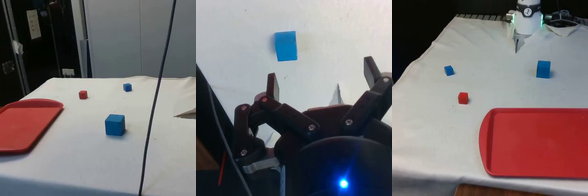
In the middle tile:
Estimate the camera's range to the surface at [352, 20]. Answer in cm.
58.6 cm
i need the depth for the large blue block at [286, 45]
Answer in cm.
57.3 cm
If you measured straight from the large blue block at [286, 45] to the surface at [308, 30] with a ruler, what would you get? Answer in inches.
2.9 in
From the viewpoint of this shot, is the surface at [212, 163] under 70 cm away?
no
